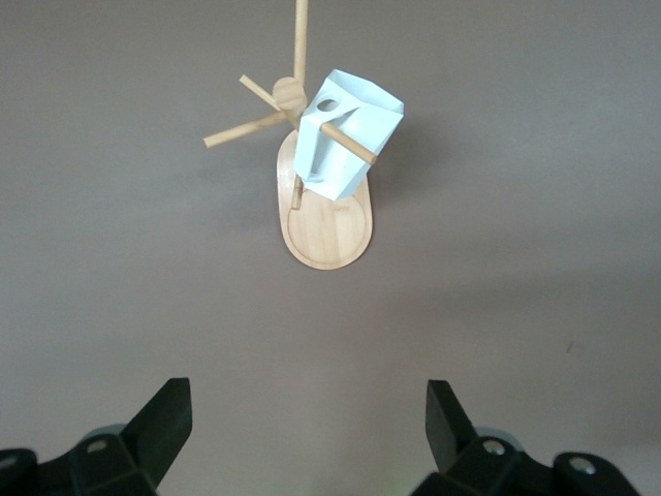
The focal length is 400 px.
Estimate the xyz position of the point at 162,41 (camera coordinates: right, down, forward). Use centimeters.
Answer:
(-25.5, -31.4, 59.1)

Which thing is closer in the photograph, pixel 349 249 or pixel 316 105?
pixel 316 105

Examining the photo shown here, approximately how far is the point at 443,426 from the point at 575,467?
0.130 ft

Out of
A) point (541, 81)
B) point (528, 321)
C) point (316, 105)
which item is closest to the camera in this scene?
point (316, 105)

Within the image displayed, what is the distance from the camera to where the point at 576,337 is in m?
0.619

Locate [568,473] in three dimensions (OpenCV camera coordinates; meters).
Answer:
(0.055, 0.052, 0.094)

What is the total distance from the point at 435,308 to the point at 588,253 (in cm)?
24.4

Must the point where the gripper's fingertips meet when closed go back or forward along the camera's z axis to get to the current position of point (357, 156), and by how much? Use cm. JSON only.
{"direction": "forward", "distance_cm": 17.3}

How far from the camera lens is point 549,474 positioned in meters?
0.101

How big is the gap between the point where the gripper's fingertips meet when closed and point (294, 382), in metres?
0.509

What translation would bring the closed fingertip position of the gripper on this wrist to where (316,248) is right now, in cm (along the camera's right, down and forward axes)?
(-1.6, -6.8, 44.7)

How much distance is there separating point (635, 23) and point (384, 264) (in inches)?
19.29

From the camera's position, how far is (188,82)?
23.50 inches

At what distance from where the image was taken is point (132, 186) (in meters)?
0.620

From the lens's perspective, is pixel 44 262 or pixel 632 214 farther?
pixel 44 262

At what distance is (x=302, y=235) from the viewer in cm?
61.0

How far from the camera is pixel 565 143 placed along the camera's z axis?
1.922 ft

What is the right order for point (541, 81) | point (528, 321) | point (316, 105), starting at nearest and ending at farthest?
point (316, 105), point (541, 81), point (528, 321)

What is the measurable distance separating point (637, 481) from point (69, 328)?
3.130 feet

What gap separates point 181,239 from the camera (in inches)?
24.68

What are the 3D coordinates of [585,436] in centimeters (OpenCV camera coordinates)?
(40.4, 29.5, 63.7)

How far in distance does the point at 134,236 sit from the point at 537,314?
0.642 meters

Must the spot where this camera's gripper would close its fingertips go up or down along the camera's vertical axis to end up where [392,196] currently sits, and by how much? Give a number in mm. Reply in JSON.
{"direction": "up", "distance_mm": 146}

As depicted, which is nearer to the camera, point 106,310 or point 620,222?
point 620,222

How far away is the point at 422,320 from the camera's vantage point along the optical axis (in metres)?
0.626

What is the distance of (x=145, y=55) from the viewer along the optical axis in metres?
0.595

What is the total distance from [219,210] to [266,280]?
13.1cm
